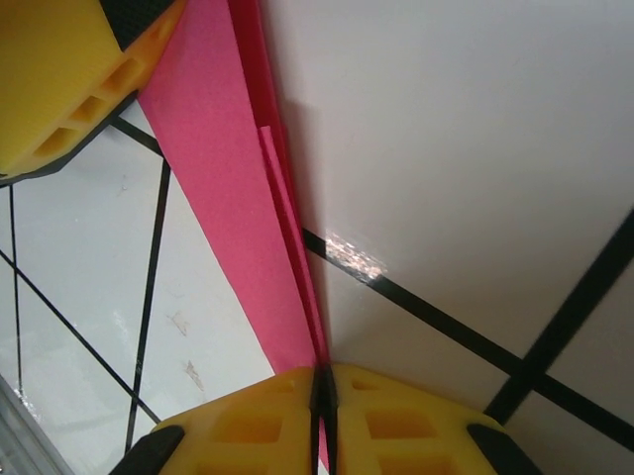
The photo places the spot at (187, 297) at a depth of 11.8 cm.
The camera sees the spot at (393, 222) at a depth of 7.6 cm.
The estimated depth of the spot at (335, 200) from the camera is 8.2 cm.
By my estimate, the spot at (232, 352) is 11.3 cm from the camera.
